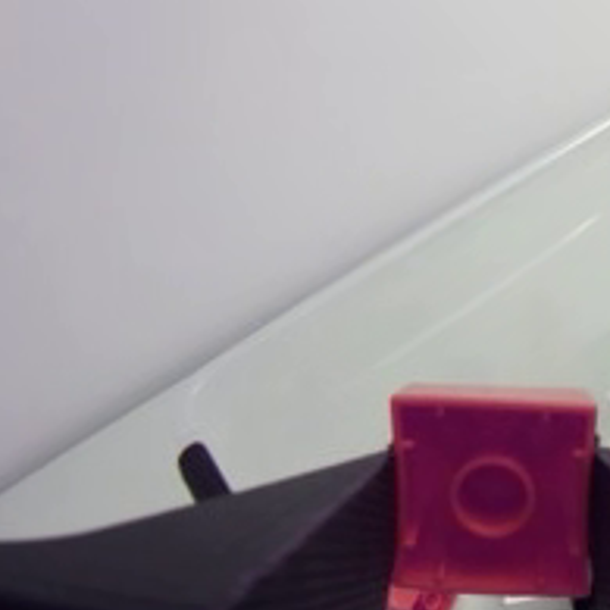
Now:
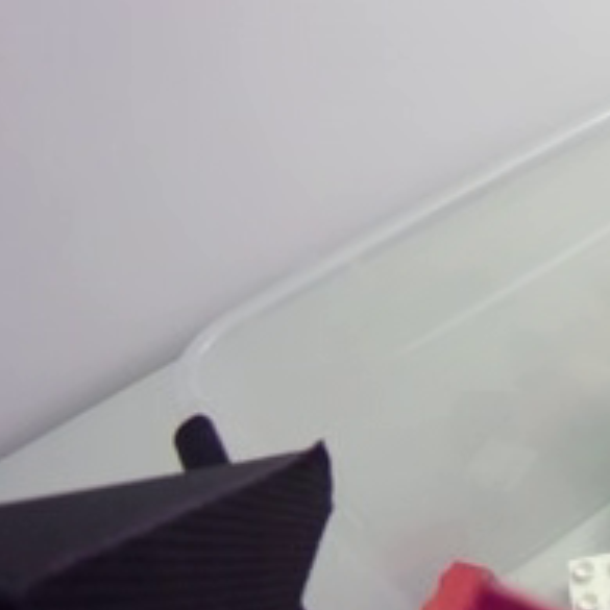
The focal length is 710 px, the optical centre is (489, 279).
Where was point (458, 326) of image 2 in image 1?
[399, 359]
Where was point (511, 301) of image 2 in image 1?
[442, 336]
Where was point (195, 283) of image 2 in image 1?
[174, 322]
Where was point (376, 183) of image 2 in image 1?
[332, 225]
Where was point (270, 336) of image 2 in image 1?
[253, 374]
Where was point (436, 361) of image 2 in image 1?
[384, 387]
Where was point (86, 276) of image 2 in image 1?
[76, 320]
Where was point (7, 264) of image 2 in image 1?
[6, 312]
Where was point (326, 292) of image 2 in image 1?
[294, 338]
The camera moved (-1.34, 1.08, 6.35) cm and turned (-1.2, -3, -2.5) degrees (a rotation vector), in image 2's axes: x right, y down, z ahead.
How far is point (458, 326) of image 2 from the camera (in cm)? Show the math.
Same point in image 1: (399, 359)
Lens distortion: small
With the camera's turn undone = (399, 359) rotated by (1.2, 3, 2.5) degrees = (434, 340)
Parallax in x = 434 − 458 = -24 px
Pixels from centre = 434 − 489 = -55 px
Depth = (focal length × move right − pixels from centre × move ahead) ÷ parallax = (710 × (-1.34) − (-55) × 6.35) ÷ (-24) = (-951.4 − (-349.25)) ÷ (-24) = -602.15 ÷ (-24) = 25.1 cm
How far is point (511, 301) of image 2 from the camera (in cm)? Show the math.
Same point in image 1: (442, 336)
Lens distortion: small
With the camera's turn undone = (442, 336) rotated by (1.2, 3, 2.5) degrees = (477, 320)
Parallax in x = 477 − 511 = -34 px
Pixels from centre = 477 − 489 = -12 px
Depth = (focal length × move right − pixels from centre × move ahead) ÷ parallax = (710 × (-1.34) − (-12) × 6.35) ÷ (-34) = (-951.4 − (-76.2)) ÷ (-34) = -875.2 ÷ (-34) = 25.7 cm
